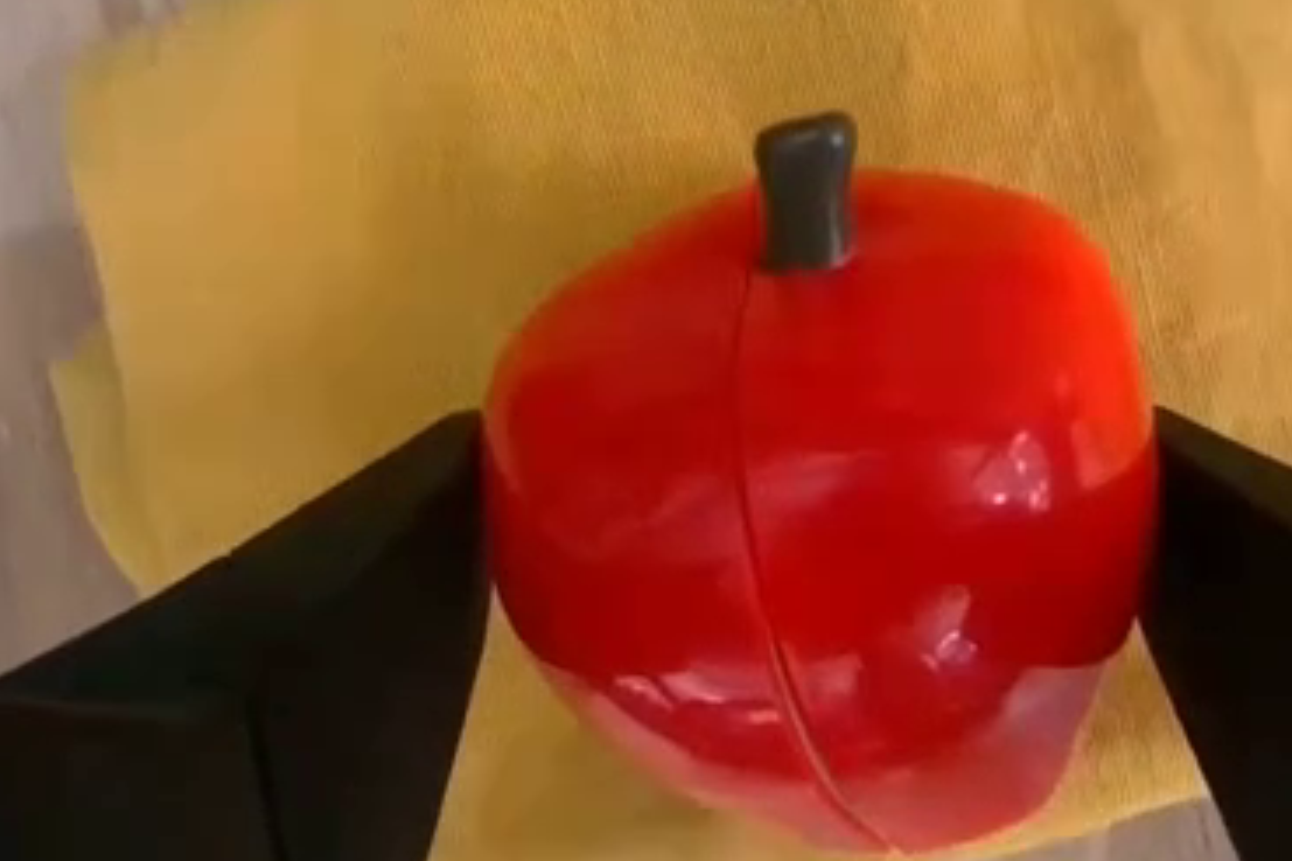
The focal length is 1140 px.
need width of the red pepper-like fruit
A: 5 cm
B: 22 cm
C: 44 cm
D: 11 cm
A: 5 cm
